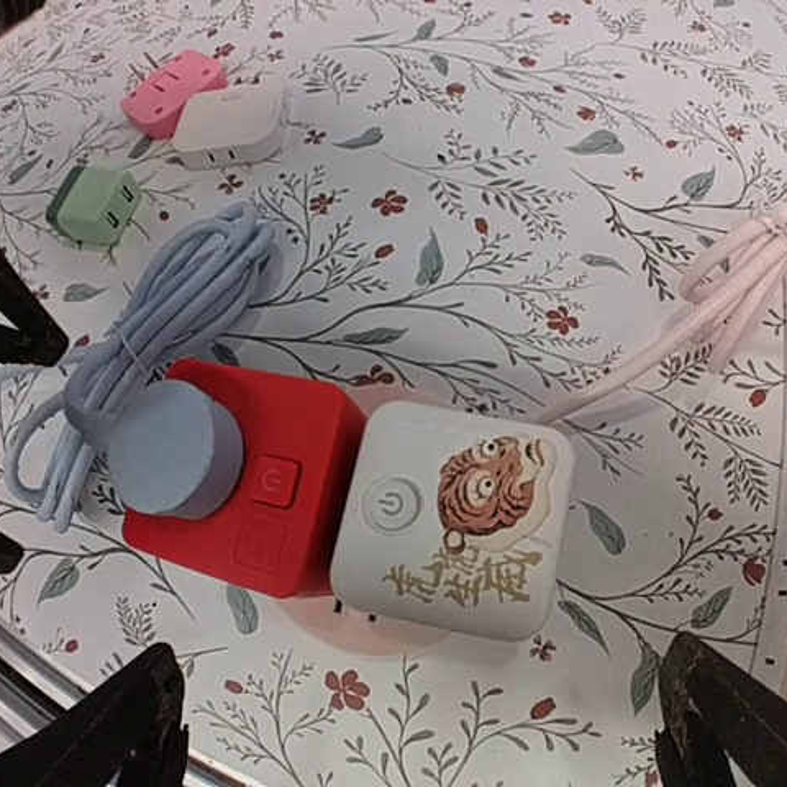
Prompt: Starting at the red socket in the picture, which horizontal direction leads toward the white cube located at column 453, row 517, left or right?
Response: right

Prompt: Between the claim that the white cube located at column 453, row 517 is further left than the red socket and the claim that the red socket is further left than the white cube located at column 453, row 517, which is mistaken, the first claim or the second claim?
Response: the first claim

